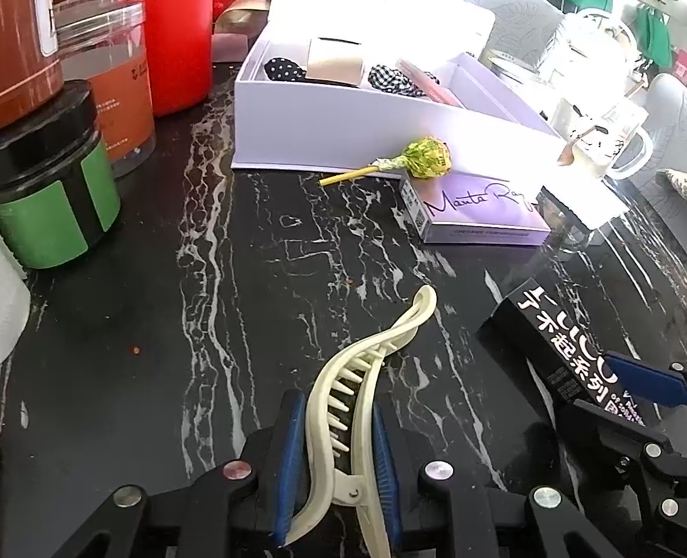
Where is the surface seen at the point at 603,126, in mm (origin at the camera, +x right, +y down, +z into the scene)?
(217, -133, 226)

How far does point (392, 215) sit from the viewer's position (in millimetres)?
205

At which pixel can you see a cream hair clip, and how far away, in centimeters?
[353, 375], 11.6 centimeters

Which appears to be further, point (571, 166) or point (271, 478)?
point (571, 166)

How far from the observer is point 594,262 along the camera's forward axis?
219 millimetres

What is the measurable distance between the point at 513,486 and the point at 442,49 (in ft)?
1.36

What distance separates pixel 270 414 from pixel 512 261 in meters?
0.16

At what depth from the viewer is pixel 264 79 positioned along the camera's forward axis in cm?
27.5

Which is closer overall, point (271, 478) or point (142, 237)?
point (271, 478)

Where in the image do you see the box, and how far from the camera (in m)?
(554, 334), 0.144 m

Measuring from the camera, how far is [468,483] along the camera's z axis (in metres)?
0.07

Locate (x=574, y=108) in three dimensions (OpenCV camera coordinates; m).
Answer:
(0.198, -0.150, 0.239)

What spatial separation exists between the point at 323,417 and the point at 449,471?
0.04m

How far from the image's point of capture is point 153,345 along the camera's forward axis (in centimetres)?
13.1

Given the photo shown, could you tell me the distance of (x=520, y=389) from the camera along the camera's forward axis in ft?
0.47

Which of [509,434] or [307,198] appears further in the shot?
[307,198]

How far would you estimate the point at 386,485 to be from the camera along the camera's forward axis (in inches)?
2.93

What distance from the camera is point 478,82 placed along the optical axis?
320 mm

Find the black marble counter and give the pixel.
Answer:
(194,322)

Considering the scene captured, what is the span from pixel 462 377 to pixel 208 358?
105mm
